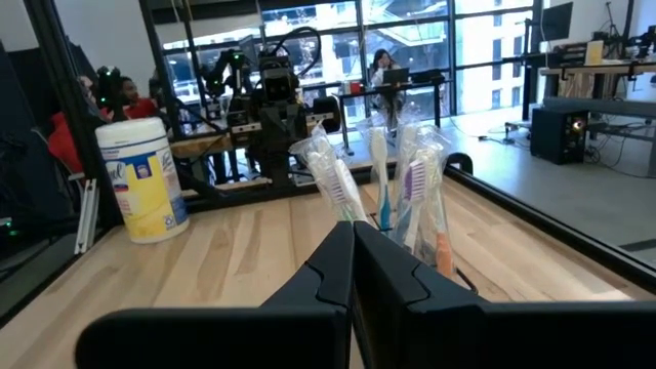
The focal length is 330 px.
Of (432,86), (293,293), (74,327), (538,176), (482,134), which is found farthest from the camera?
(432,86)

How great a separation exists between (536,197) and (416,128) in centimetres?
253.5

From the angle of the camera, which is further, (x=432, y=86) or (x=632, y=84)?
(x=432, y=86)

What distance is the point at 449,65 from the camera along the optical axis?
476.4cm

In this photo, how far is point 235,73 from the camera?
0.709 metres

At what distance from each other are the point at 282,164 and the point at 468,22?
16.102 ft

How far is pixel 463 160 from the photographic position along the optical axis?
0.745m

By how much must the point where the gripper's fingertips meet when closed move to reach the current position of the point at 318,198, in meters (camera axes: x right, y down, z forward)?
(-0.028, 0.017, 0.594)

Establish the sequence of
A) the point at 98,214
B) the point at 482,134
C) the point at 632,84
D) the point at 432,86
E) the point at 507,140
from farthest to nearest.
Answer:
the point at 432,86 → the point at 482,134 → the point at 507,140 → the point at 632,84 → the point at 98,214

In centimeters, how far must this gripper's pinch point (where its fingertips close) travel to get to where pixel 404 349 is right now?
4.8

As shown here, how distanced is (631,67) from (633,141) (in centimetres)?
69.5

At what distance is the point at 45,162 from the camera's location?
2160 millimetres

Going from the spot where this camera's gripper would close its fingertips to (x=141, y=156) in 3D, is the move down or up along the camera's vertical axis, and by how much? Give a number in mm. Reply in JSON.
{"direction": "up", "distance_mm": 59}

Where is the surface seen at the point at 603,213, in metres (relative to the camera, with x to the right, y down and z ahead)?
(1.697, 0.200, 2.025)

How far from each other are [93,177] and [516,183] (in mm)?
2749

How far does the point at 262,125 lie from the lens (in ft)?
1.813

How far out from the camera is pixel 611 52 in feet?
9.896

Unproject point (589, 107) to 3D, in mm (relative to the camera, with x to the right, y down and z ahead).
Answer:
(2229, -626, 2794)

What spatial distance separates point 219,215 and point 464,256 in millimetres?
462

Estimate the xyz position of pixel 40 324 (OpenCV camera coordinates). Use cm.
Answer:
(-35.5, 17.8, 41.0)

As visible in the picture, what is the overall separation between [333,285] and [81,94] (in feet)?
2.426

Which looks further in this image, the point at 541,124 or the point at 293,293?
the point at 541,124

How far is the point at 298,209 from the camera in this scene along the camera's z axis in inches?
26.02

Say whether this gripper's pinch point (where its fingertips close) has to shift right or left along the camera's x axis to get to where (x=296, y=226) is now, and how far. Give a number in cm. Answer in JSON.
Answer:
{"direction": "left", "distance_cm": 6.3}

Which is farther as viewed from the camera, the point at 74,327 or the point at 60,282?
the point at 60,282

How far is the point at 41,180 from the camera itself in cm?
216.5

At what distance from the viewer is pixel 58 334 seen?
387 mm
